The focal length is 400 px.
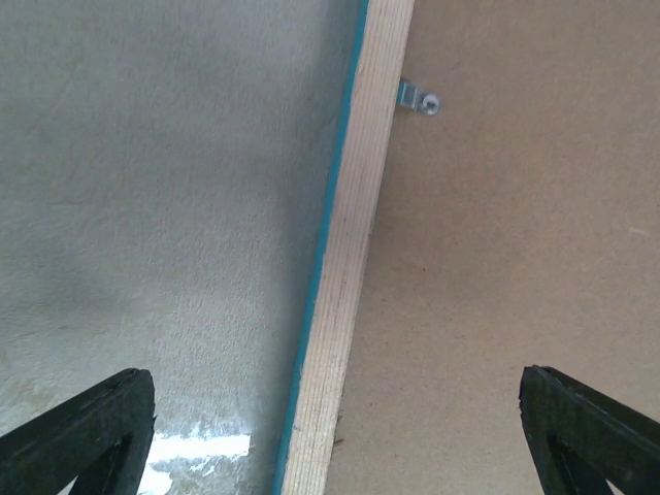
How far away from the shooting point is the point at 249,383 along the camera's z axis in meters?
0.14

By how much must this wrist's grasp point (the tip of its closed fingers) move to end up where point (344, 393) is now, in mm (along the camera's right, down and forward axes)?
(4, 23, 62)

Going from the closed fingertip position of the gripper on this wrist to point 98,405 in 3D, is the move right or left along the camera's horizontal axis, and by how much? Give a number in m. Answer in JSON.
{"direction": "left", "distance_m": 0.045}

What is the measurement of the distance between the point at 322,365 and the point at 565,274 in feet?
0.45

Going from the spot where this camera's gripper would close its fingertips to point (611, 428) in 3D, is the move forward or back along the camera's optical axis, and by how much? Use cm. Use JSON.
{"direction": "back", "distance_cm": 3.1}

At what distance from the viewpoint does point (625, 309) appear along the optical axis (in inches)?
8.37

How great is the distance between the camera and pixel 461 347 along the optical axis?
0.18 meters

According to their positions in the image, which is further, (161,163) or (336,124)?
(336,124)

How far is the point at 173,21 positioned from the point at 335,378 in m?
0.12

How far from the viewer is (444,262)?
0.17 m

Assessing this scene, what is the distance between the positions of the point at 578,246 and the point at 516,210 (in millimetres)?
44

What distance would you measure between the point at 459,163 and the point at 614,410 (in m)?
0.12

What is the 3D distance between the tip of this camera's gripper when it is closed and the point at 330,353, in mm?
36

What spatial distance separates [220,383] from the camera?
0.14m

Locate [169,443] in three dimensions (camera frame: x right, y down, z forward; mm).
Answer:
(-53, 63, 130)

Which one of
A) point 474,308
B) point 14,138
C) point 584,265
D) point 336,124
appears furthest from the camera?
point 584,265

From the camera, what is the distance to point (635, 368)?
221 mm

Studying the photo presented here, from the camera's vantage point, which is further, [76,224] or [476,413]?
[476,413]

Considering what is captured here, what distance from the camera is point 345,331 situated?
133mm

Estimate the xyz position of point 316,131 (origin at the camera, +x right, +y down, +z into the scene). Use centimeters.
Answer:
(-0.5, -4.1, 14.1)

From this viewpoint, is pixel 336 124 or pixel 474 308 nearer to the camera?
pixel 336 124

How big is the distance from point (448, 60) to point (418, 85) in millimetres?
19

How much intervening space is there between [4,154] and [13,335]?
0.05 m

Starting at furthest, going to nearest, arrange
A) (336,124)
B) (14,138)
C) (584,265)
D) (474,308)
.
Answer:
(584,265), (474,308), (336,124), (14,138)

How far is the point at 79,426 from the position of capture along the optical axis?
2.75 inches

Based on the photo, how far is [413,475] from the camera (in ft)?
0.57

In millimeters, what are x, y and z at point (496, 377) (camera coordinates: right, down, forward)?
(77, 60, 187)
